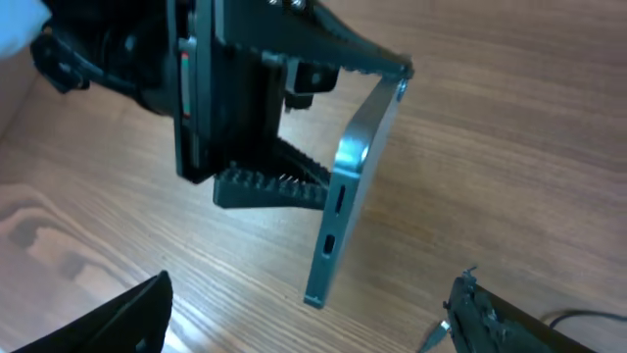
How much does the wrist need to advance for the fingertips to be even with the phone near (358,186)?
about 0.006m

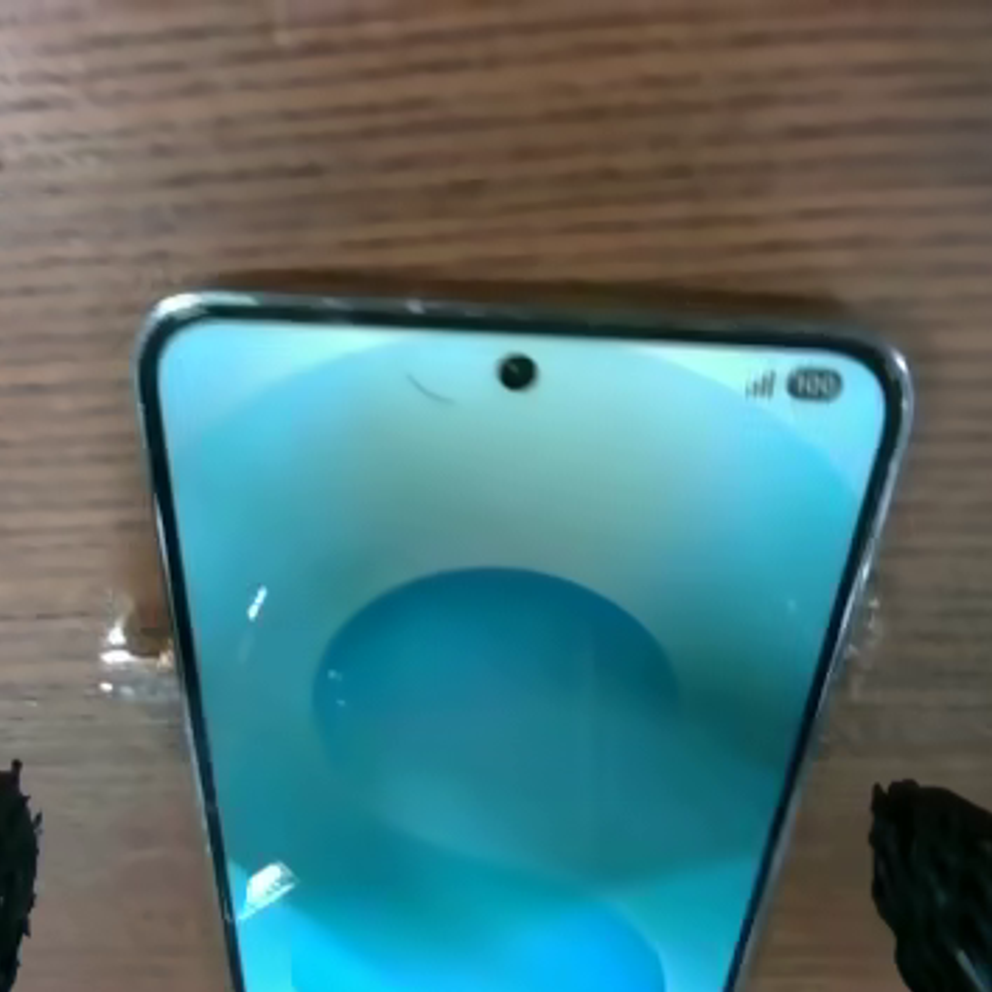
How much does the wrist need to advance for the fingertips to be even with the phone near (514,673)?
about 0.010m

